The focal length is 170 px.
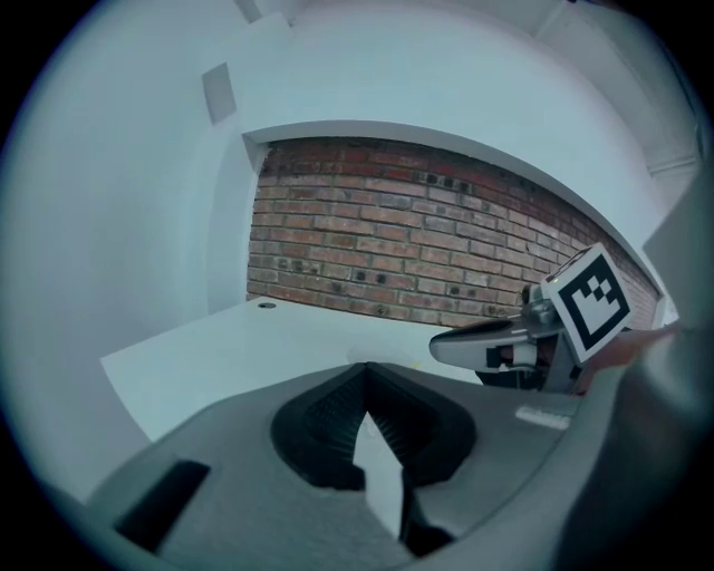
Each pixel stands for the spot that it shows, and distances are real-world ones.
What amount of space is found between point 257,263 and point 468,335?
2.396 ft

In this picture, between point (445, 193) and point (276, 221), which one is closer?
point (445, 193)

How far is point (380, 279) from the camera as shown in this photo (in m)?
0.601

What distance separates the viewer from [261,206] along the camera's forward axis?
23.62 inches

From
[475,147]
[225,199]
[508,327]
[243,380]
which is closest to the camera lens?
[508,327]

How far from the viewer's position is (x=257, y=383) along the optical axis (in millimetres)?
220

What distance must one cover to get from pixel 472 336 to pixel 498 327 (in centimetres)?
4.6

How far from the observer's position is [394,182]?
551mm

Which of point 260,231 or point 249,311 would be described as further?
point 260,231

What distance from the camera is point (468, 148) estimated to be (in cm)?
42.5

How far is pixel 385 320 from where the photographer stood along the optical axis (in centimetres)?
59.4

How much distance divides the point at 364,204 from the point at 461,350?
0.562m

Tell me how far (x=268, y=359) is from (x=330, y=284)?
0.369 meters

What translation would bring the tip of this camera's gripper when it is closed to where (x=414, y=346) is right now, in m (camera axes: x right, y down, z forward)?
(0.141, 0.115, 0.322)

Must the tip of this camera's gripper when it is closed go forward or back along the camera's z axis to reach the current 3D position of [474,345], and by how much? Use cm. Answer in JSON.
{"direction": "forward", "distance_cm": 2.3}

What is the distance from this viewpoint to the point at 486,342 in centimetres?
12.4

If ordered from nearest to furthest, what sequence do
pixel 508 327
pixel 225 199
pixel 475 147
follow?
pixel 508 327
pixel 475 147
pixel 225 199

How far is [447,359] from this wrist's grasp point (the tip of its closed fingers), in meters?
0.103

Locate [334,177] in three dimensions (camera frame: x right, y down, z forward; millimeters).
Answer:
(-96, -401, 566)

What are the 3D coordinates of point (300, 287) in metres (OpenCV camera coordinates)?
(-0.228, 0.009, 0.628)

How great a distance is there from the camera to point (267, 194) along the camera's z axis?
1.943 feet

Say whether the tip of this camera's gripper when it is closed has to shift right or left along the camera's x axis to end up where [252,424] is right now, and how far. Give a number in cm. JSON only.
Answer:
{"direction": "left", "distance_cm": 4.1}

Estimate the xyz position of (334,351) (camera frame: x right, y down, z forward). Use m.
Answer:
(-0.057, 0.150, 0.359)

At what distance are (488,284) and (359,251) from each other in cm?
51.5

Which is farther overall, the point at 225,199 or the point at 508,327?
the point at 225,199

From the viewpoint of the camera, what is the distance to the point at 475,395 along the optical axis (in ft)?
0.185

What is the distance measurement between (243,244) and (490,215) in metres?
0.988
